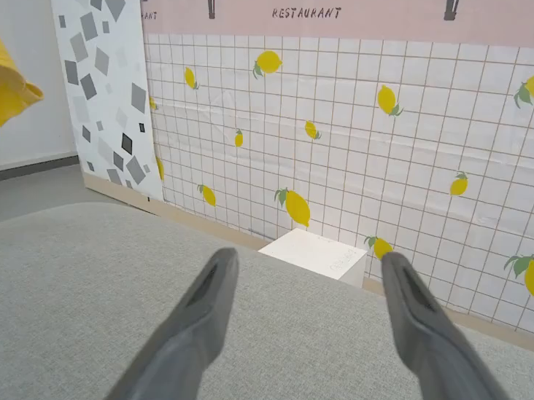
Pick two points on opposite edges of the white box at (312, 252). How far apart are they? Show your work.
Real size ≈ 23.3 cm
Endpoints: (276, 240), (362, 269)
Size in the image = √((362 - 276)² + (269 - 240)²) = 91 px
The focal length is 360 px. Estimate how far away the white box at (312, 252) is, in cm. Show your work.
Depth = focal length × real size / size in the image = 360 × 23.3 / 91 = 92.2 cm
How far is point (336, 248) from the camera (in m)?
0.91
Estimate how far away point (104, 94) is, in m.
1.27
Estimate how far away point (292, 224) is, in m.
1.01
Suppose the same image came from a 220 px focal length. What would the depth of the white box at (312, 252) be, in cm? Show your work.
Depth = focal length × real size / size in the image = 220 × 23.3 / 91 = 56.3 cm
